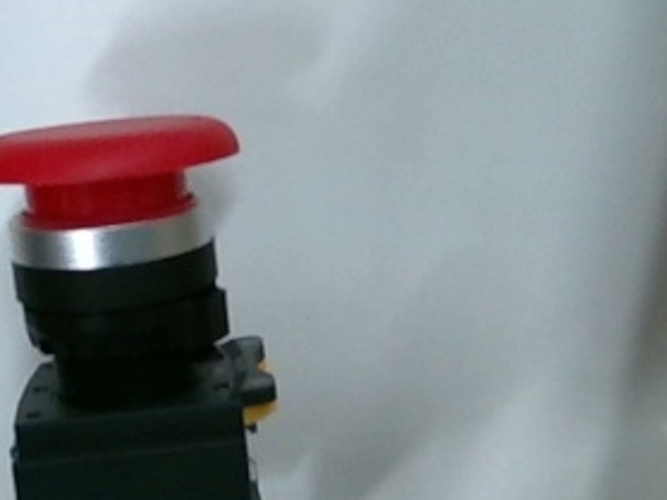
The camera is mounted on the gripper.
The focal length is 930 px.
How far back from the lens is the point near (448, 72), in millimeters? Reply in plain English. It's roughly 256 millimeters from the lens.
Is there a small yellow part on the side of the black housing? Yes, on its right side.
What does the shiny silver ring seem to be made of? The silver ring seems to be made of metal.
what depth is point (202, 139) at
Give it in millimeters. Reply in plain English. Somewhere near 141 millimeters.
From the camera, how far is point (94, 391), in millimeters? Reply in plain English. Depth: 134 millimeters.
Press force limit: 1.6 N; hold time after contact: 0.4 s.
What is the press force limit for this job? The press force limit is 1.6 N.
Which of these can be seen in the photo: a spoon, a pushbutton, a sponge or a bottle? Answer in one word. Pushbutton
